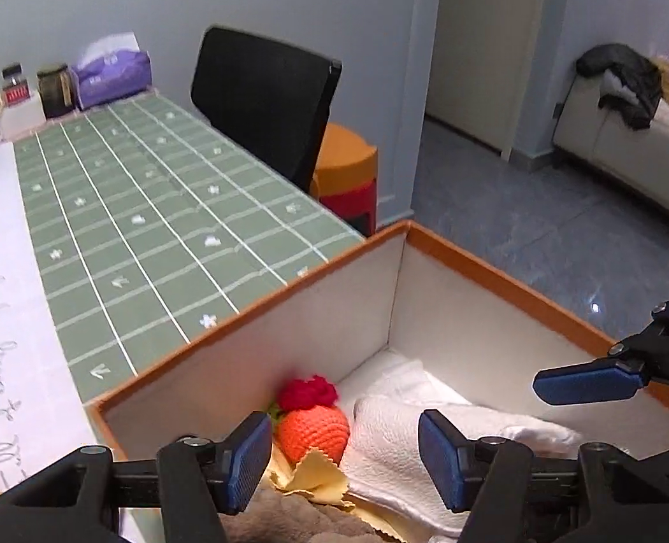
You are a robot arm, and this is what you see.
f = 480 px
Q1. Okay, the spot at (293, 128) versus the spot at (529, 261): which one's closer to the camera?
A1. The spot at (293, 128).

Q2. Which is nearer in depth, the spot at (142, 310) or the spot at (7, 500)?
A2. The spot at (7, 500).

Q3. Identify the one closer to the camera: the spot at (588, 19) or the spot at (48, 49).
A3. The spot at (48, 49).

Q4. Depth estimate for the spot at (214, 43), please. (in centimetres) Roughly is fine.
A4. 77 centimeters.

Q5. What's the distance between the spot at (7, 500) and the spot at (48, 49) in centimetres? Roughly is fine.
A5. 97 centimeters.

